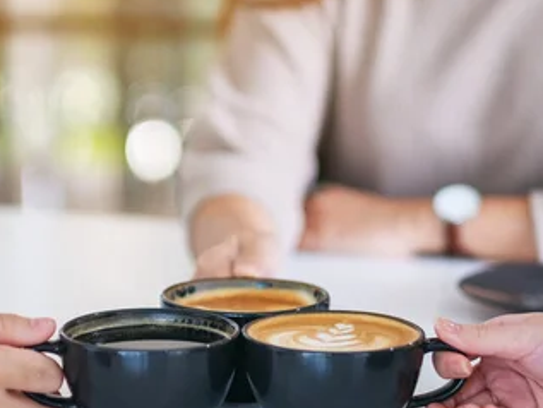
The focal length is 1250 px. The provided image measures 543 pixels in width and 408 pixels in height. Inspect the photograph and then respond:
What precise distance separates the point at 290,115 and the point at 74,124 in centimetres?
188

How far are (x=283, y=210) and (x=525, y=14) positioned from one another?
1.50 ft

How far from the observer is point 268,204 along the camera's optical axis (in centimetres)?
159

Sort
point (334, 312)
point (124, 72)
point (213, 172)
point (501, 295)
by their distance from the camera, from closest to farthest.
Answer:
point (334, 312), point (501, 295), point (213, 172), point (124, 72)

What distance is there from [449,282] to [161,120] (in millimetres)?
2212

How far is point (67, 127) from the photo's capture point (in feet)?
11.6

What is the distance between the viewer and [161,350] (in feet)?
2.57

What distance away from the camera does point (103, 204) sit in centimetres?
356

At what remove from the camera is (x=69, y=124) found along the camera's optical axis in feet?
11.6

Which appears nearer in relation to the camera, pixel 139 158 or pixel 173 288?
pixel 173 288

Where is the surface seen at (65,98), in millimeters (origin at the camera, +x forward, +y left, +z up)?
(3548, 585, 300)

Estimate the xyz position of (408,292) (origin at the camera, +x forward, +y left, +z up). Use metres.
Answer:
(1.32, -0.14, -0.09)

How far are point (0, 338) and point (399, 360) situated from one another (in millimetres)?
268

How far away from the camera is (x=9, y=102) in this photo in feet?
11.8

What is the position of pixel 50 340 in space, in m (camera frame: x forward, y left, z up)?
(0.86, 0.15, -0.09)

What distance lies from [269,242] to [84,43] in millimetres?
2255

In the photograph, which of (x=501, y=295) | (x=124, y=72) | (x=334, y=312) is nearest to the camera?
(x=334, y=312)

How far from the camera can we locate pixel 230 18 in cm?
181

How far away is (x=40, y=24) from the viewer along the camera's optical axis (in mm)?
3527

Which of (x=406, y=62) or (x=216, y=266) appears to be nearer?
(x=216, y=266)

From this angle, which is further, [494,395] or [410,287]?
[410,287]

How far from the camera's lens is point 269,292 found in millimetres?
1016

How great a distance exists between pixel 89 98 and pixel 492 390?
2749 millimetres
